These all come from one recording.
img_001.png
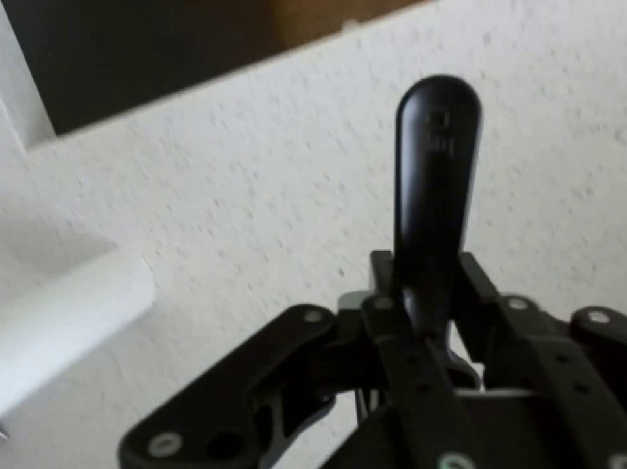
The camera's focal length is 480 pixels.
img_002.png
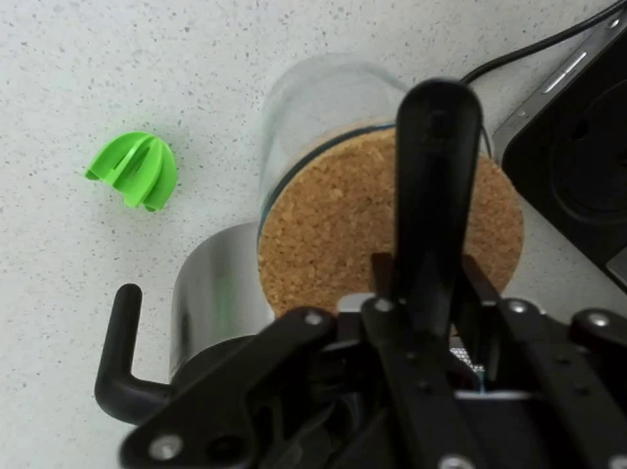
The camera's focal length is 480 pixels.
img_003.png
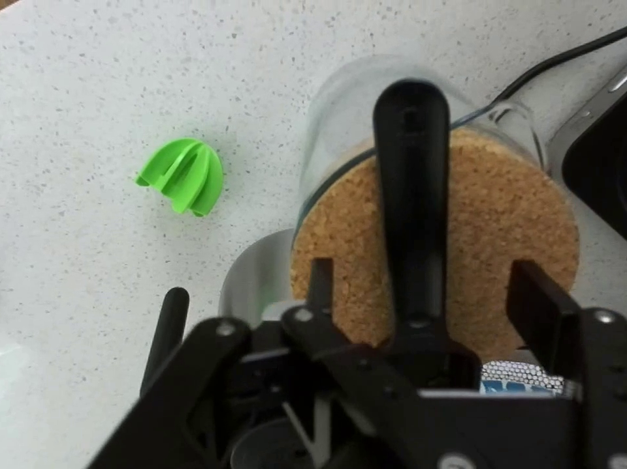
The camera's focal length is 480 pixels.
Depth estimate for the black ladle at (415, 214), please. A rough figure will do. about 0.15 m
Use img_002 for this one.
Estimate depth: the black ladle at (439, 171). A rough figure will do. about 0.14 m
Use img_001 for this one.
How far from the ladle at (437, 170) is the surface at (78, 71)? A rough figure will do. about 0.34 m
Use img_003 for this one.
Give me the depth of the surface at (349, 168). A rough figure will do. about 0.17 m
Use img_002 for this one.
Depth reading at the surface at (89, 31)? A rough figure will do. about 0.34 m
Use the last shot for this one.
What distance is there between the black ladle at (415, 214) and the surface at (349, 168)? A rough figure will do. about 0.03 m
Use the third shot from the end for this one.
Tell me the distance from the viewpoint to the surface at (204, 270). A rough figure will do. about 0.33 m
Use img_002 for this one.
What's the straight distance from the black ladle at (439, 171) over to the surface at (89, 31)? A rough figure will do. about 0.31 m
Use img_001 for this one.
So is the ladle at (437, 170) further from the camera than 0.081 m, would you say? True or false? true
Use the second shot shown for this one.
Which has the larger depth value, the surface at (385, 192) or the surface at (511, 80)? the surface at (511, 80)
